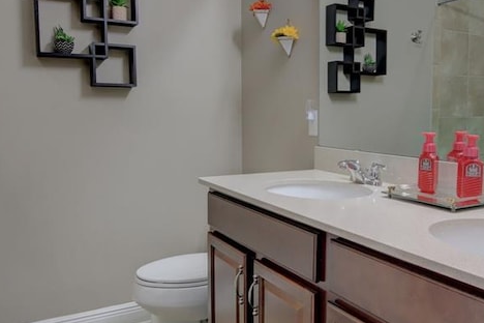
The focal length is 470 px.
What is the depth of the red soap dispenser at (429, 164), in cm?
143.8
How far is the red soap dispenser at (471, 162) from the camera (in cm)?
131.1
